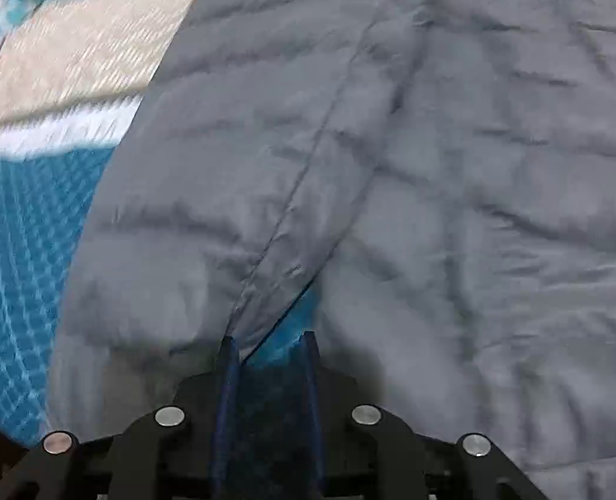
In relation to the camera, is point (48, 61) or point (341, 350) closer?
point (341, 350)

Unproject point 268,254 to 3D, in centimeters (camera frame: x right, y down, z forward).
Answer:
(-1.5, 0.2, 13.5)

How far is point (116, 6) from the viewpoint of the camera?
34.0cm

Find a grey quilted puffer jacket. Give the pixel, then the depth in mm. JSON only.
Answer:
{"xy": [472, 180], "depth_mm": 164}

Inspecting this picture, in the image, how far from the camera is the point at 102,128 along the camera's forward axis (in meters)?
0.235

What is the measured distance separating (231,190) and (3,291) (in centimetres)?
18.7

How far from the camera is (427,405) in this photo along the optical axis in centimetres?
12.7

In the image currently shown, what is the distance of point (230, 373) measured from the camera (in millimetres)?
94

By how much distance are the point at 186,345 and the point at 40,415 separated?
0.431ft

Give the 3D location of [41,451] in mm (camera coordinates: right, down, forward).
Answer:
(-55, 43, 53)

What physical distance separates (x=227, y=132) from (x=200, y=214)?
41 millimetres

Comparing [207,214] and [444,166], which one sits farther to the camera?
[444,166]

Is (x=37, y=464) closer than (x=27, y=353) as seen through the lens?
Yes

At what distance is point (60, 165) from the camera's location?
225mm

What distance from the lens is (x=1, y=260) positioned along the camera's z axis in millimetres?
193

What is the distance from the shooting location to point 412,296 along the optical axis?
150mm

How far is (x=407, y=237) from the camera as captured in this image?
0.518 ft

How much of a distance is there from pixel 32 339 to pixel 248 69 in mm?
197
